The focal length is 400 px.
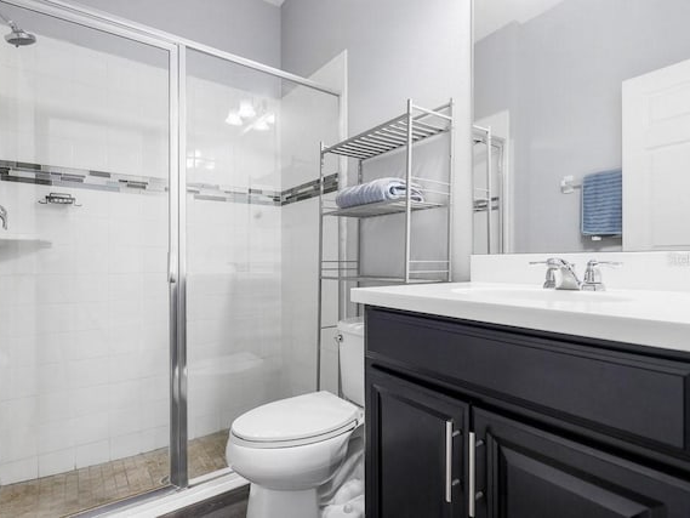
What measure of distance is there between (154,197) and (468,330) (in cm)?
153

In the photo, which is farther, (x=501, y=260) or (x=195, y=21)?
(x=195, y=21)

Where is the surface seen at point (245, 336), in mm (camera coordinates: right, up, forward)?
(-498, -390, 2027)

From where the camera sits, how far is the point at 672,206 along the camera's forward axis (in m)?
0.94

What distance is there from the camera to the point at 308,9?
7.46ft

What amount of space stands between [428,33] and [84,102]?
58.8 inches

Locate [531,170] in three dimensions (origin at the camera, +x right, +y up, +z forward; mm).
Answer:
(574, 272, 1228)

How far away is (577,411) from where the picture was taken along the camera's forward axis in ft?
1.96

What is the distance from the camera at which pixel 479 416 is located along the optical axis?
2.43 feet

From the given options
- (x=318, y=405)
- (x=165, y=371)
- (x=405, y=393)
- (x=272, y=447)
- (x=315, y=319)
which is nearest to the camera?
(x=405, y=393)

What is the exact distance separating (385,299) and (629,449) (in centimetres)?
53

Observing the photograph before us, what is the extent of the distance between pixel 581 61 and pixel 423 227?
2.39 feet

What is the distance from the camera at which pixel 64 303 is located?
5.72 ft

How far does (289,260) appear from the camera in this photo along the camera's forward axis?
2.13 meters

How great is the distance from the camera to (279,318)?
211 centimetres

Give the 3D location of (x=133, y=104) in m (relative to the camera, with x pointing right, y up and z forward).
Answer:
(-0.94, 0.69, 1.82)

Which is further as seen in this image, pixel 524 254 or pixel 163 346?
pixel 163 346

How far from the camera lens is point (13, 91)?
5.10ft

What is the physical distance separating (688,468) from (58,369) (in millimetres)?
2107

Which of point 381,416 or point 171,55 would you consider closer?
point 381,416

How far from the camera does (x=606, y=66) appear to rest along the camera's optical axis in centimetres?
106

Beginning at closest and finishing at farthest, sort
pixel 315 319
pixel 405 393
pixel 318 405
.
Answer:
pixel 405 393 → pixel 318 405 → pixel 315 319

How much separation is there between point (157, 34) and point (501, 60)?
133 cm
